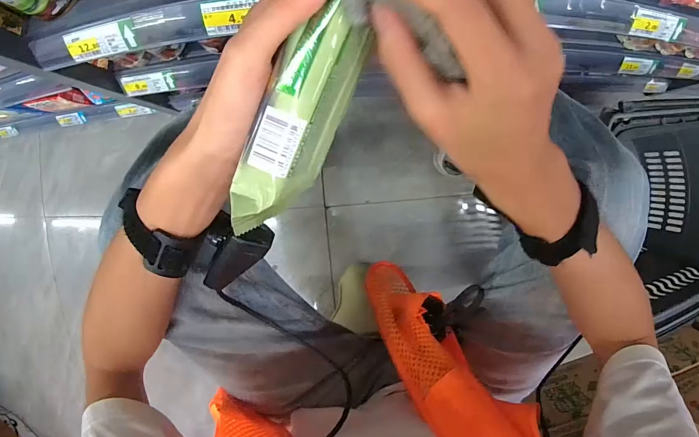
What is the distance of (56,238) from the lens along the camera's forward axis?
2.507 ft

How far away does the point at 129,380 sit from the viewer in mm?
289

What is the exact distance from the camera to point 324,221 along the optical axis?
0.801 meters

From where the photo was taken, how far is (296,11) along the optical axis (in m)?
0.153

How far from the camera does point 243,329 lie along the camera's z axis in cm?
35.0

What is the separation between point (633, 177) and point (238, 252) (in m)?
0.341

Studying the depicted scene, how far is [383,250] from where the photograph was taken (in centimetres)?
81.7

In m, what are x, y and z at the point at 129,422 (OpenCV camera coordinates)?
(-0.164, 0.161, 0.226)

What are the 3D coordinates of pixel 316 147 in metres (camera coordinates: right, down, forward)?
(-0.018, -0.039, 0.208)

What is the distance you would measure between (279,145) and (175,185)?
7.0 centimetres

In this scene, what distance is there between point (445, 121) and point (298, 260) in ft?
2.188

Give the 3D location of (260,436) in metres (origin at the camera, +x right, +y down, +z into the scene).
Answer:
(-0.093, 0.229, 0.345)

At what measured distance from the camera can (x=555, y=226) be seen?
22.3cm

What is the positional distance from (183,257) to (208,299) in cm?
9.9

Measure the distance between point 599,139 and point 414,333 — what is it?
0.936 ft

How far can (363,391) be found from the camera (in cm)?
44.9

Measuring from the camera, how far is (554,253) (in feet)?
0.786
